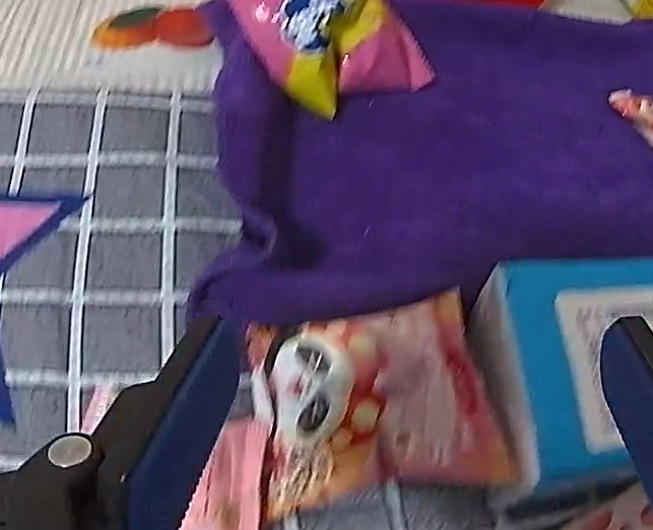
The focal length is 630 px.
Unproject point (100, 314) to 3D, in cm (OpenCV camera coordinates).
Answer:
(-10.2, 2.4, 26.8)

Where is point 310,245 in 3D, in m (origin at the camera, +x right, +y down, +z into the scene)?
(-0.008, -0.009, 0.295)

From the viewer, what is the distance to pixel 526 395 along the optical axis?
0.693 feet

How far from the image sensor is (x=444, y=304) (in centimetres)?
24.9

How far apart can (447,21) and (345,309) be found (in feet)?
0.709

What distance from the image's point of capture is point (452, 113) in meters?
0.355

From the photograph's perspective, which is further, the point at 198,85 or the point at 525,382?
the point at 198,85

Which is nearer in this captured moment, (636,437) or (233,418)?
(636,437)

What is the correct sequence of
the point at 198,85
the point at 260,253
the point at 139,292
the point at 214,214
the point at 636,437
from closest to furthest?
the point at 636,437, the point at 260,253, the point at 139,292, the point at 214,214, the point at 198,85

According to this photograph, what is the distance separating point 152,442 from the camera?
83mm

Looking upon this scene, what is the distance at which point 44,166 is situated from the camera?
302 millimetres

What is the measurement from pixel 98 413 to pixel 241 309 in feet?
0.249

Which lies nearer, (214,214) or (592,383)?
(592,383)

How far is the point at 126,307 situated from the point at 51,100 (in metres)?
0.135

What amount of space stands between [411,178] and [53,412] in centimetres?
21.3

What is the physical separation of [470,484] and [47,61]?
332 millimetres

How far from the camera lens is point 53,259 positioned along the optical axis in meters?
0.278

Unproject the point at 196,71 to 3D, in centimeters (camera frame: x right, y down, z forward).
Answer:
(-8.0, -11.3, 35.6)

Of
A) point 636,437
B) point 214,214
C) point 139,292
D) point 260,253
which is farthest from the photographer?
point 214,214

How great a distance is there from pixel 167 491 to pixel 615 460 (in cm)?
17.5

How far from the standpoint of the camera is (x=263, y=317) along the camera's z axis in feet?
0.827

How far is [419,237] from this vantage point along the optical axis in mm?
306

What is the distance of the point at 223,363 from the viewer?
0.354ft
